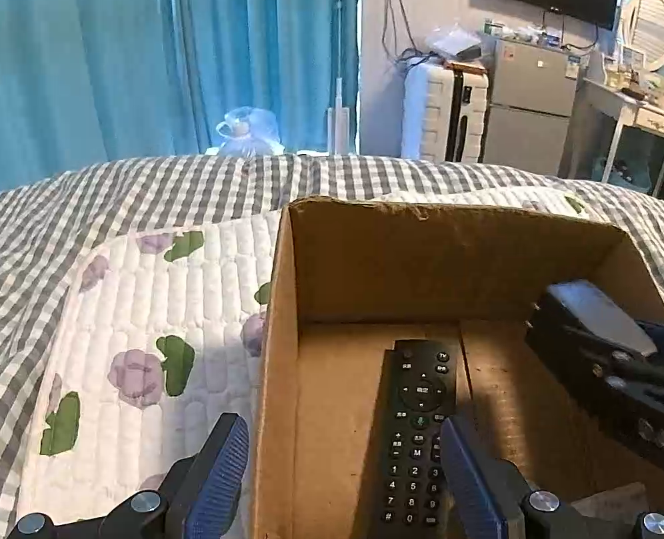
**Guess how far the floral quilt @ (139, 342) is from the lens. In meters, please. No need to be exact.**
Estimated at 0.26 m.

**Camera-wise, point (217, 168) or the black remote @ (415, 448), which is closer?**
It looks like the black remote @ (415, 448) is nearer.

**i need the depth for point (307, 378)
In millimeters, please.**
Depth: 256 mm.

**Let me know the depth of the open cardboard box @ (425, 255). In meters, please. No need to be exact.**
Roughly 0.23 m from the viewpoint.

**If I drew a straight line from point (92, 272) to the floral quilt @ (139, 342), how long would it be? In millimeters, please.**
Roughly 92 mm.

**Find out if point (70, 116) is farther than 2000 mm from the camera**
no

